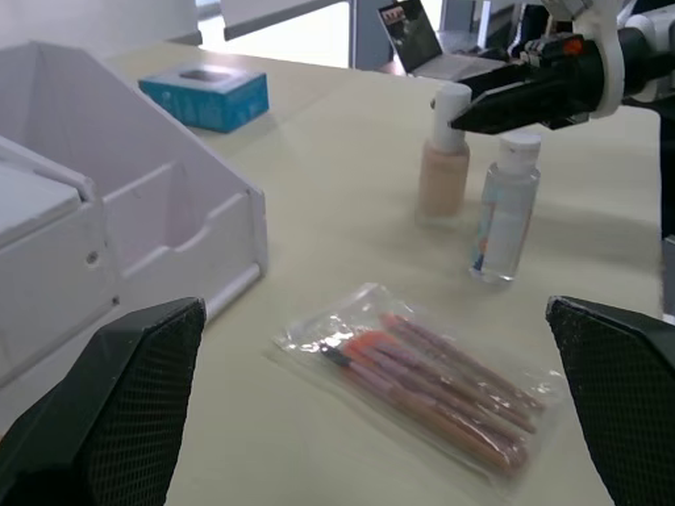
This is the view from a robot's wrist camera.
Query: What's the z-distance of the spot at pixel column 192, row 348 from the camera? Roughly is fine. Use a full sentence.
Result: From the lens, the spot at pixel column 192, row 348 is about 10 cm away.
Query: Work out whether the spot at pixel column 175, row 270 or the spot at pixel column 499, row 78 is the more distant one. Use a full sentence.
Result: Between the spot at pixel column 175, row 270 and the spot at pixel column 499, row 78, the more distant from the lens is the spot at pixel column 499, row 78.
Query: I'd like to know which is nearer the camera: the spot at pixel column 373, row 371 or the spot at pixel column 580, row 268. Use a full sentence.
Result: Checking the spot at pixel column 373, row 371 against the spot at pixel column 580, row 268, the one with less depth is the spot at pixel column 373, row 371.
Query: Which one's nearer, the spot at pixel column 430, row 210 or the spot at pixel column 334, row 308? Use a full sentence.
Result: Between the spot at pixel column 430, row 210 and the spot at pixel column 334, row 308, the one that comes first in depth is the spot at pixel column 334, row 308.
